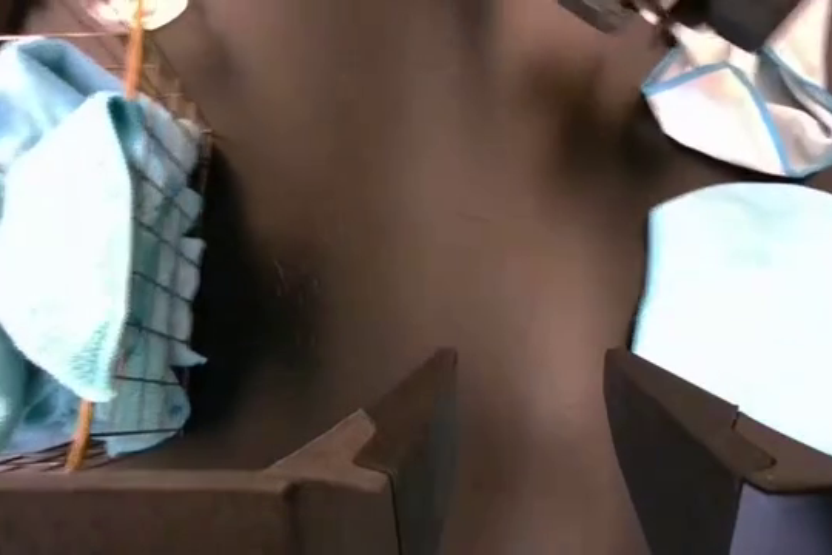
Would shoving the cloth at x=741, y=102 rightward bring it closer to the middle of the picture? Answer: No.
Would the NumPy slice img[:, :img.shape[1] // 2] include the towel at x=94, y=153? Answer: Yes.
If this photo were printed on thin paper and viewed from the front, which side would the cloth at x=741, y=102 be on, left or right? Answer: Right.
